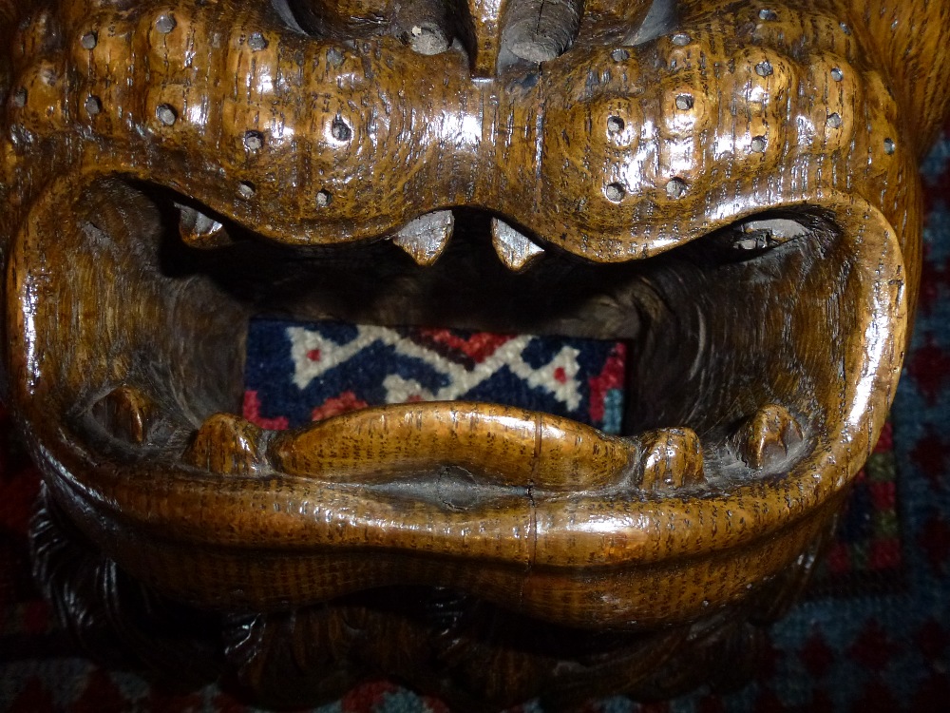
Where along the depth axis is the surface at (538, 451), counting from the camera in centimeters? Round it. Leave out the unit.
Answer:
32
Camera-to-carved tooth at (225, 446) range in centimeters? Round it. Leave out the unit.
Answer:
32
Distance between the carved tongue at (456, 447) and the carved tooth at (225, 446) please
Report lengths in centimeters. Round it. Leave out the unit.
Answer:
6
Let me know the depth of the carved tongue. Report lengths in centimeters. Round it. Leave out the unit.
Answer:
32
Distance of the surface at (114, 277) relative to the surface at (754, 2) in centimeters? Round it. Leave out the unit.
Answer:
18
Estimate the real-world distance between the surface at (832, 378) and the surface at (538, 451). Report lengths in centimeters. Round it. Leave out the unit.
Answer:
8
Could you estimate how far the surface at (114, 277) is from the camera in centimeters? Round it. Leave out the unit.
Answer:
37
distance from camera to the surface at (832, 378) in centimeters? Round it. Leave out the unit.
Answer:
34
